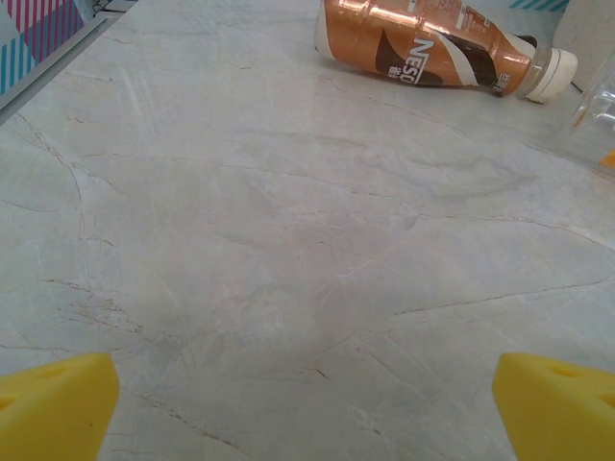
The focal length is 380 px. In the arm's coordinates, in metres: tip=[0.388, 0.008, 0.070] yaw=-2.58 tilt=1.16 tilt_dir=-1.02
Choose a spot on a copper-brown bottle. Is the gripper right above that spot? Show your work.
Copper-brown bottle: at (423, 46)
Spot straight below the gripper: (299, 427)
Gap right in the image ≈ 0.073 m
Gap up in the image ≈ 0.196 m
Image right, in the arm's axes = (cos(yaw), sin(yaw)) = (cos(-2.58), sin(-2.58)) = (-0.846, -0.533)
Image up, in the arm's axes = (-sin(yaw), cos(yaw)) = (0.533, -0.846)
Move = gap right · image right + gap up · image up = 0.073 · (-0.846, -0.533) + 0.196 · (0.533, -0.846) = (0.043, -0.205) m
Target = tip + move = (0.388, 0.008) + (0.043, -0.205) = (0.431, -0.197) m
Distance to move = √(0.043² + (-0.205)²) = 0.209 m
Lined up (within 0.02 m)? 0.209 ≥ 0.02, so no
